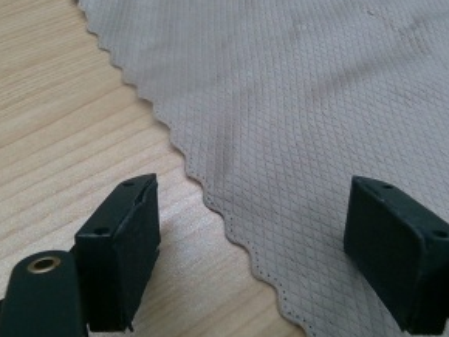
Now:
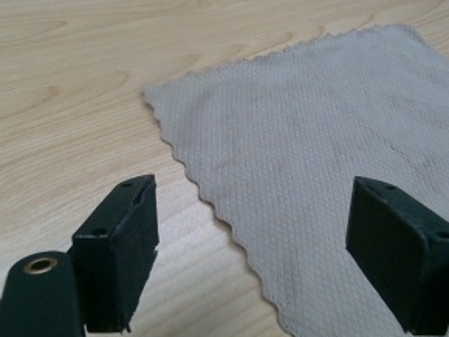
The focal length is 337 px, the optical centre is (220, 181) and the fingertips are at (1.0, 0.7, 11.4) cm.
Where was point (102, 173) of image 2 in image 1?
[17, 69]
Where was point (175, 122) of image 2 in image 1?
[105, 15]
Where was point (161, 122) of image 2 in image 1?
[88, 15]
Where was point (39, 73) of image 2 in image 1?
out of view
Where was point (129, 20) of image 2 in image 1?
out of view
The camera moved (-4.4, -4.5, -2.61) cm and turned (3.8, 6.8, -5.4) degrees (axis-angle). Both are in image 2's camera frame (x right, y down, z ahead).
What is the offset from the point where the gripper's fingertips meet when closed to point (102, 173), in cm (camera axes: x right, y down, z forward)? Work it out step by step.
Match in image 1: (17, 69)
Lens distortion: small
Without the rotation = (17, 69) rotated by (-3.8, -6.8, 5.4) degrees = (-25, 64)
Disparity in x = -25 - 102 = -127 px
Pixels from centre = -25 - 220 = -245 px
Depth = (focal length * move right - pixels from centre * move ahead) / disparity = (337 * (-4.4) - (-245) * (-2.61)) / (-127) = (-1482.8 - 639.45) / (-127) = -2122.25 / (-127) = 16.7 cm
Right of the camera = (x - centre x) * depth / focal length = (102 - 220) * 16.7 / 337 = -5.8 cm
Down from the camera = (y - centre y) * depth / focal length = (173 - 181) * 16.7 / 337 = -0.4 cm
From the fingertips = (right, down, depth) - fingertips = (-5.8, -0.4, 16.7) - (1.0, 0.7, 11.4) = (-6.8, -1.1, 5.3) cm
Would closing now pinch that exact spot? no
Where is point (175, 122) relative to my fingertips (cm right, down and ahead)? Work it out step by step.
Match in image 1: (105, 15)
Lens distortion: small
Without the rotation = (105, 15) rotated by (-3.8, -6.8, 5.4) degrees = (79, 23)
Disparity in y = 23 - 122 = -99 px
Pixels from centre = 23 - 181 = -158 px
Depth = (focal length * move down - pixels from centre * move ahead) / disparity = (337 * (-4.5) - (-158) * (-2.61)) / (-99) = (-1516.5 - 412.38) / (-99) = -1928.88 / (-99) = 19.5 cm
Right of the camera = (x - centre x) * depth / focal length = (175 - 220) * 19.5 / 337 = -2.6 cm
Down from the camera = (y - centre y) * depth / focal length = (122 - 181) * 19.5 / 337 = -3.4 cm
From the fingertips = (right, down, depth) - fingertips = (-2.6, -3.4, 19.5) - (1.0, 0.7, 11.4) = (-3.6, -4.1, 8.1) cm
Would closing now pinch that exact spot? no
